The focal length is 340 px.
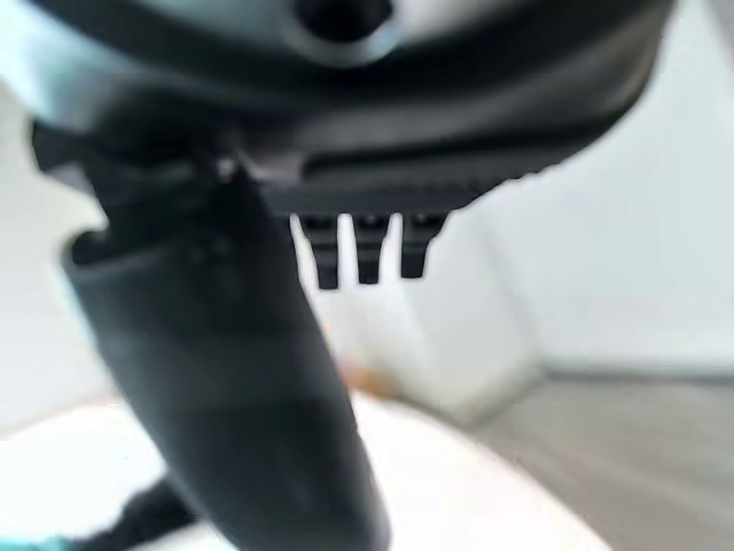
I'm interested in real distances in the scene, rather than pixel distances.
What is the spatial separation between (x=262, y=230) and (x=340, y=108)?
22 mm

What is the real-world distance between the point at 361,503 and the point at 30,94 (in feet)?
0.288

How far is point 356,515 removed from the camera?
2.65 inches

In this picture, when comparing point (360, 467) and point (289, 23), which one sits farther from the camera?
point (360, 467)

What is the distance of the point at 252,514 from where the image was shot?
62 mm

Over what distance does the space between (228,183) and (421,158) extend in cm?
3.3

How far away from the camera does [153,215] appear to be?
0.166 ft

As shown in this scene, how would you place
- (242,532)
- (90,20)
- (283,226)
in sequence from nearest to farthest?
(90,20) → (242,532) → (283,226)

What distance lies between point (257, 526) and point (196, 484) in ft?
0.044

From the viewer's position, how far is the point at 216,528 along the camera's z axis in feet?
0.213

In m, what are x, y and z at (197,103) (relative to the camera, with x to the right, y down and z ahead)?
(-0.024, -0.027, 0.050)

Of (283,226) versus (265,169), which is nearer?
(265,169)

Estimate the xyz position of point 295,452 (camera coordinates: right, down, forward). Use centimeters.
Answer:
(-1.2, 2.9, 6.0)

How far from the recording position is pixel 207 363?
0.178 feet

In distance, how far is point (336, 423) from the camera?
6.4 centimetres

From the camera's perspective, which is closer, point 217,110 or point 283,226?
point 217,110

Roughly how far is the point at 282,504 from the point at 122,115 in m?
0.068

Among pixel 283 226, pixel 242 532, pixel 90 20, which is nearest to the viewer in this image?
pixel 90 20

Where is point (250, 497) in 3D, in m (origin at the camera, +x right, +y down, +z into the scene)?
(-0.020, 0.037, 0.061)

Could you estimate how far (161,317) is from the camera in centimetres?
5.2

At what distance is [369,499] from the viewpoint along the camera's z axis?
7.2 cm

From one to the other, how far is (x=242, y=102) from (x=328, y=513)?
71 millimetres

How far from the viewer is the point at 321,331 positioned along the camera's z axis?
0.214ft
